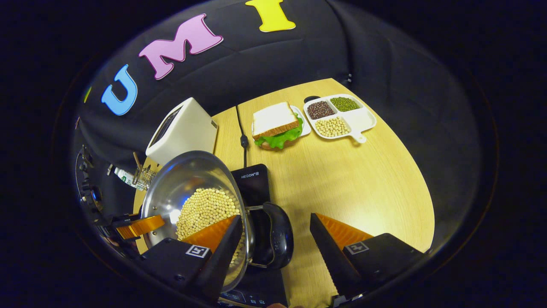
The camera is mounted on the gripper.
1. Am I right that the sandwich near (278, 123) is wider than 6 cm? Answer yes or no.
yes
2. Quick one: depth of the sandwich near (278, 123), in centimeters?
Roughly 28.5 cm from the viewpoint.
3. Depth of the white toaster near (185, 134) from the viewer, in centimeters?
Approximately 27.7 cm.
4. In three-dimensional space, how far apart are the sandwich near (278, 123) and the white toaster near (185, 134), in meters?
Straight line: 0.224 m.
